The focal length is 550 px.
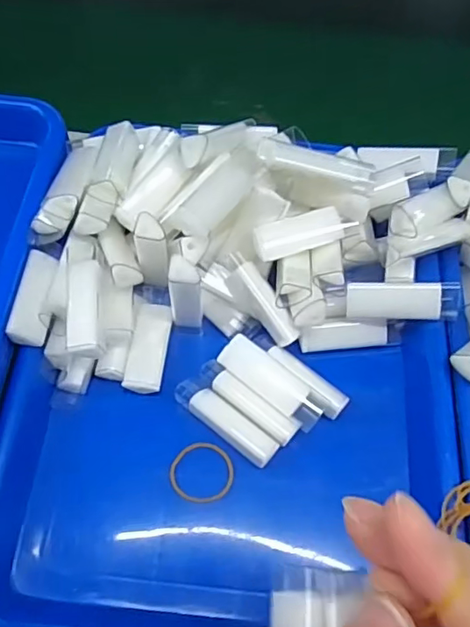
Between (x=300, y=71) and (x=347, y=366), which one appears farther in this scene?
(x=300, y=71)

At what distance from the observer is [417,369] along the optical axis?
33.7cm

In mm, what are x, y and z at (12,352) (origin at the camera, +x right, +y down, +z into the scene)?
(-126, 22, 309)

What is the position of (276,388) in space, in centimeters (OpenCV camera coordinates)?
(2.4, 4.4, 32.2)

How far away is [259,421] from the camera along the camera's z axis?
319 millimetres

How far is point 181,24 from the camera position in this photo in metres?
1.23

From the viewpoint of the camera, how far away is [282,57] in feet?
4.02

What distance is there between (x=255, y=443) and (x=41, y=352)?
0.14m

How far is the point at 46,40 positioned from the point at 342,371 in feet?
3.70

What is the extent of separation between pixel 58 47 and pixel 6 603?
1.20 metres

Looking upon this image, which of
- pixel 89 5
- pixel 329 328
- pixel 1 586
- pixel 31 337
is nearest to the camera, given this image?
pixel 1 586

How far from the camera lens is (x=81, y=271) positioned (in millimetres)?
312

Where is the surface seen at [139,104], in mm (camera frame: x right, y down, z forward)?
(-221, -483, 1292)

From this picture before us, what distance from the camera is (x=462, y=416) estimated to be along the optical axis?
313 mm

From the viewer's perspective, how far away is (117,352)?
0.33 metres

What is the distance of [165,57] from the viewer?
1247mm

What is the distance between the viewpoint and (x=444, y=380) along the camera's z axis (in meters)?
0.32

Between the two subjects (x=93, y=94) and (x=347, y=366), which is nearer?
(x=347, y=366)

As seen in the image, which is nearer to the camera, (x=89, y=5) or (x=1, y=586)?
(x=1, y=586)

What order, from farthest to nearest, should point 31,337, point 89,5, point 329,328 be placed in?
point 89,5 > point 329,328 > point 31,337

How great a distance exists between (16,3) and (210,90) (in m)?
0.43

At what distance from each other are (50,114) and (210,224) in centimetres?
14.8

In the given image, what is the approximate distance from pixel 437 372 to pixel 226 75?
1.11m
